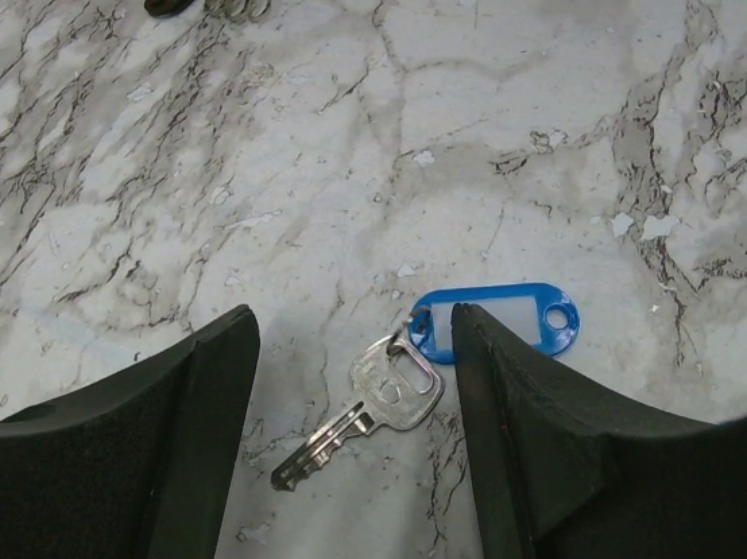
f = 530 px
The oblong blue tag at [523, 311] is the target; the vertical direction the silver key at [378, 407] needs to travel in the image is up.
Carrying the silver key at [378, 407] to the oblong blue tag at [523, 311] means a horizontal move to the right in the frame.
